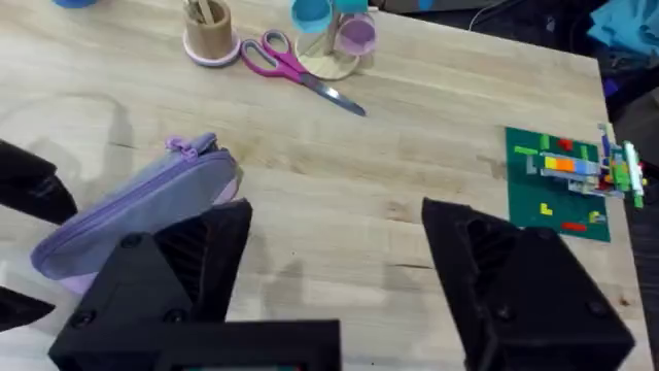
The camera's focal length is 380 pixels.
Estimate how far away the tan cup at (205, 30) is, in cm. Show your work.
True span ~ 5.6 cm
Edge pixels: (188, 32), (231, 28)
Span in pixels = sqrt((231 - 188)**2 + (32 - 28)**2) = 43 px
Distance from the camera = focal length * true span / span in pixels = 380 * 5.6 / 43 = 49.5 cm
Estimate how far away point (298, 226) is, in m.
0.489
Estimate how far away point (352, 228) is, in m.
0.501
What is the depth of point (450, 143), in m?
0.574
